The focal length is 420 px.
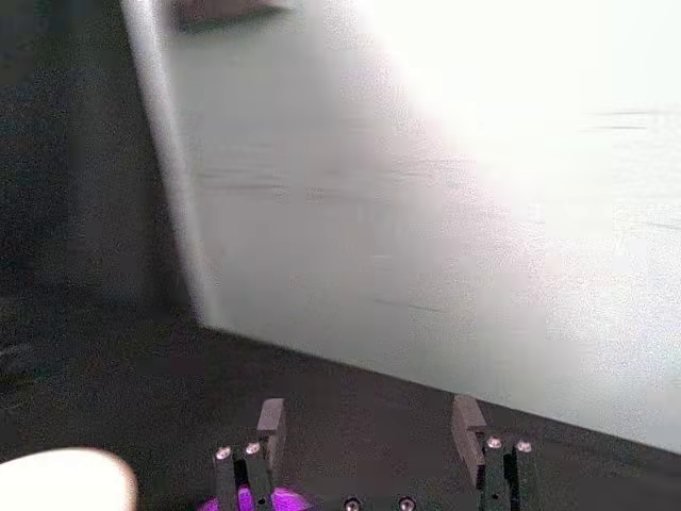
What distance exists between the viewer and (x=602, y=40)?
0.532 meters

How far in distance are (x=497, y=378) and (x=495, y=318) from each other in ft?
0.374

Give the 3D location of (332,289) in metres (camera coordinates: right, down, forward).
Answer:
(-0.015, 0.067, 0.850)

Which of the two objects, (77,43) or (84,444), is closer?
(84,444)

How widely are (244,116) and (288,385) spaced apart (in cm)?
57.2

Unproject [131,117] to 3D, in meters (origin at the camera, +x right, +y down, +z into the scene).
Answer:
(-0.431, -0.286, 0.859)

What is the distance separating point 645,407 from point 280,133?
0.762 meters

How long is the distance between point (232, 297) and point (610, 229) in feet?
2.546

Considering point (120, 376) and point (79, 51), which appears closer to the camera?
point (120, 376)

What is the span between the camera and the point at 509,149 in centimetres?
62.1

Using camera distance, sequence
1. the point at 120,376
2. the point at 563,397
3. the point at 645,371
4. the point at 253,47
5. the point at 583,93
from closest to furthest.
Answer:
1. the point at 120,376
2. the point at 583,93
3. the point at 645,371
4. the point at 563,397
5. the point at 253,47

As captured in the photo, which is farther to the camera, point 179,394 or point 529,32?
point 529,32

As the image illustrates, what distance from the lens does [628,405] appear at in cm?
64.2

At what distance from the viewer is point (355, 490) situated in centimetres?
33.9

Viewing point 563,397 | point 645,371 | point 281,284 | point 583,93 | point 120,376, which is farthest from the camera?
point 281,284

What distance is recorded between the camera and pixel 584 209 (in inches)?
23.44

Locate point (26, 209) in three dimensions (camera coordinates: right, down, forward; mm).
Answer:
(-589, -88, 779)

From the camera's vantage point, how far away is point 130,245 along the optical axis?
0.924m

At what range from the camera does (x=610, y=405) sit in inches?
25.75

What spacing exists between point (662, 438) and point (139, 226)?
3.378 ft

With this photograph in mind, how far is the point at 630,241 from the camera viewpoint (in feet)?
1.901

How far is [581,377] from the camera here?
2.175 feet

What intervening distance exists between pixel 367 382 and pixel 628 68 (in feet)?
1.674
